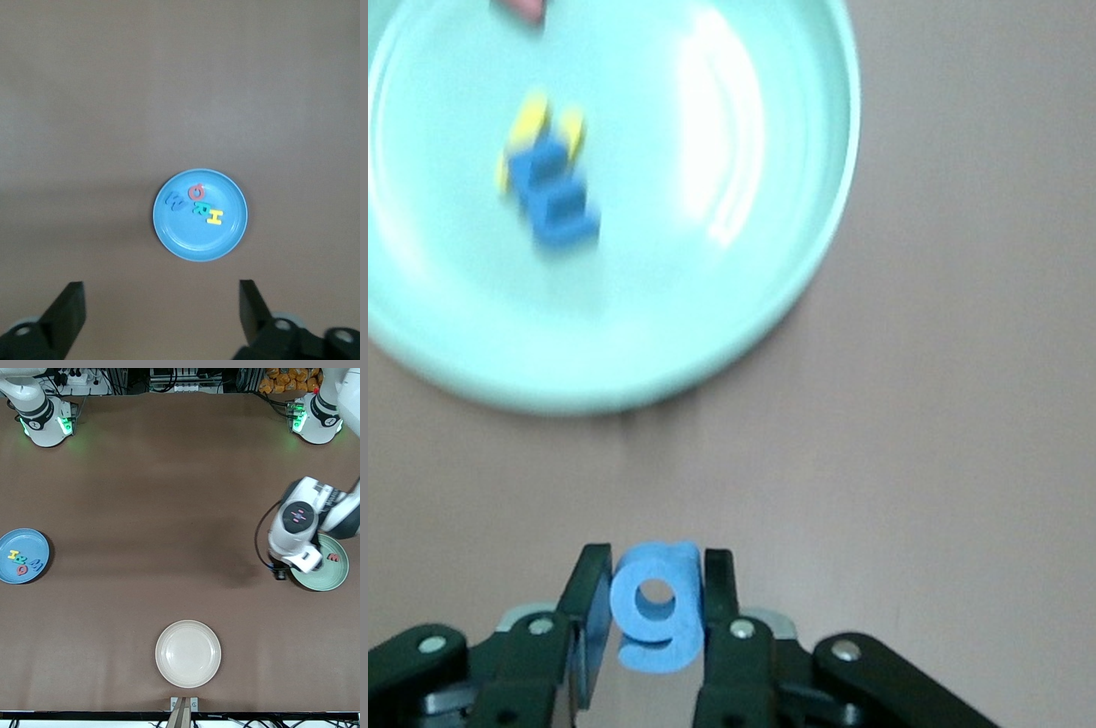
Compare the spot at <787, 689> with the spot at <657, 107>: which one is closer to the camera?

That's the spot at <787, 689>.

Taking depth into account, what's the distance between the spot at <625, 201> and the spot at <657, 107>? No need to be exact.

4cm or so.

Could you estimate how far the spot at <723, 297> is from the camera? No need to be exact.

22cm, roughly.

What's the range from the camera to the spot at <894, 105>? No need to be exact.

About 23cm.

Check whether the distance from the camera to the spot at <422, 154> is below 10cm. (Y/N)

N.

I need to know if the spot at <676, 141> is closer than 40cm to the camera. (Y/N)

Y.

